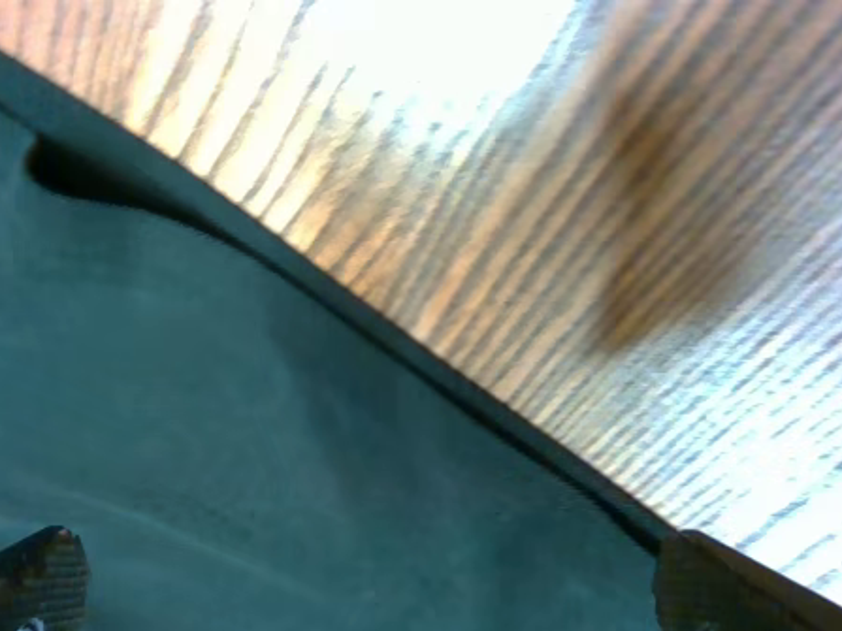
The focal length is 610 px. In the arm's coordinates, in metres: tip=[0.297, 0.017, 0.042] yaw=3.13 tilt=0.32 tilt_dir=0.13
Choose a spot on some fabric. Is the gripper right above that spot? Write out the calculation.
Fabric: at (55, 366)
Going straight down, the gripper lands at: (443, 390)
Gap right in the picture: about -0.116 m
Gap up in the picture: about -0.015 m (as if seen from straight overhead; perspective puts the point's pixel above the landing spot)
Picture right, in the arm's axes = (cos(yaw), sin(yaw)) = (cos(3.13), sin(3.13)) = (-1.000, 0.012)
Picture up, in the arm's axes = (-sin(yaw), cos(yaw)) = (-0.012, -1.000)
Move = gap right * picture right + gap up * picture up = -0.116 * (-1.000, 0.012) + (-0.015) * (-0.012, -1.000) = (0.116, 0.014) m
New position = tip + move = (0.297, 0.017) + (0.116, 0.014) = (0.413, 0.031) m
Distance to move = sqrt(0.116^2 + 0.014^2) = 0.117 m
Lined up (within 0.02 m)? 0.117 >= 0.02, so no
